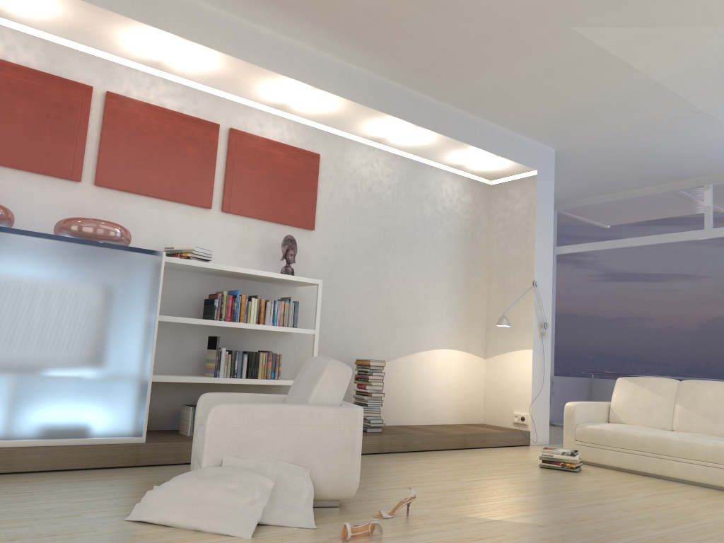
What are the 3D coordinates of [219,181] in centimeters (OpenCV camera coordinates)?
(-131, -83, 575)

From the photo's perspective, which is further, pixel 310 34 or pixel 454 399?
pixel 454 399

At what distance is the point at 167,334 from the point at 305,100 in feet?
8.20

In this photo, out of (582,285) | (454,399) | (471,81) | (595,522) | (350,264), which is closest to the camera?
(595,522)

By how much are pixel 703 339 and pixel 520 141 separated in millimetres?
7899

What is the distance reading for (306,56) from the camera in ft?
18.3

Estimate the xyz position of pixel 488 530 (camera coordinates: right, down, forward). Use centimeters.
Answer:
(67, 138, 333)

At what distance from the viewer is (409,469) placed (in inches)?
200

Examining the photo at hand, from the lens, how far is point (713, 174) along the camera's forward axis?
8.38m

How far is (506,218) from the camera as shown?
25.7 ft

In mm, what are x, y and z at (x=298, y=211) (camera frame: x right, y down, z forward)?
(-633, -591, 6206)

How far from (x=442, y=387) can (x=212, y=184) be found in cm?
355

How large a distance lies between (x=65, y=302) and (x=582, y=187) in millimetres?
7454

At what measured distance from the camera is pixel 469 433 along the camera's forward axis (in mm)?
6535

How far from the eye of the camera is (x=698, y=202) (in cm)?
938

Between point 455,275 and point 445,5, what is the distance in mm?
3500

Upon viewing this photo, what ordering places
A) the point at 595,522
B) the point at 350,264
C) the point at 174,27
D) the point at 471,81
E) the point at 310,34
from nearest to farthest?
the point at 595,522
the point at 174,27
the point at 310,34
the point at 471,81
the point at 350,264

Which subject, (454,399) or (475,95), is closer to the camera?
(475,95)

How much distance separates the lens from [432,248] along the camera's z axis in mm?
7363

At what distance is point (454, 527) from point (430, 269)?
13.8 ft

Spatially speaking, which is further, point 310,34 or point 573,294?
point 573,294

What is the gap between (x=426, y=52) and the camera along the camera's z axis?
5.56 metres

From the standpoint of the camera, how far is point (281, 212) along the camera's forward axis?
6.08m
